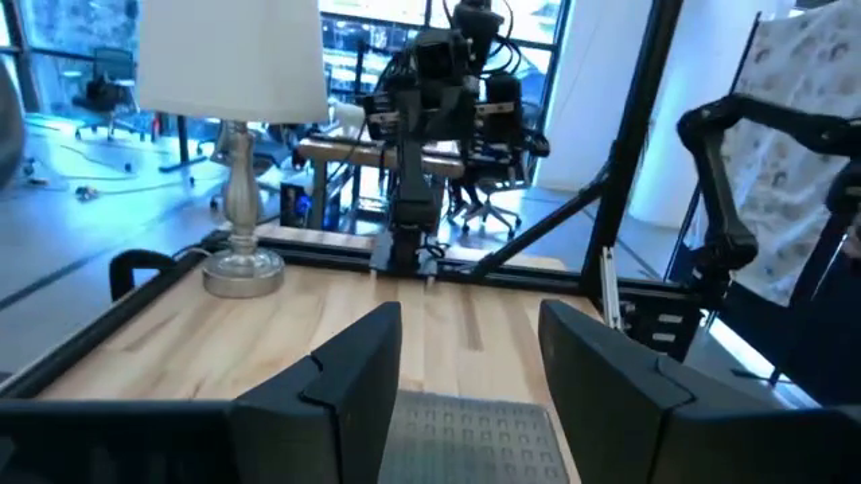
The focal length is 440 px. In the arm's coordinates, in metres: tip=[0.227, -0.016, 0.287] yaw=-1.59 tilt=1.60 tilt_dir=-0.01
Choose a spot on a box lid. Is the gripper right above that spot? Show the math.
Box lid: at (471, 430)
Going straight down, the gripper lands: below the picture
Error right in the picture ~ 0.056 m
Error up in the picture ~ 0.225 m
Picture right, in the arm's axes = (cos(yaw), sin(yaw)) = (cos(-1.59), sin(-1.59)) = (-0.019, -1.000)
Picture up, in the arm's axes = (-sin(yaw), cos(yaw)) = (1.000, -0.019)
Move = error right * picture right + error up * picture up = 0.056 * (-0.019, -1.000) + 0.225 * (1.000, -0.019) = (0.224, -0.060) m
Goal = tip + move = (0.227, -0.016) + (0.224, -0.060) = (0.451, -0.076) m
Length of the move = sqrt(0.224**2 + (-0.060)**2) = 0.232 m
Lined up (within 0.02 m)? 0.232 >= 0.02, so no
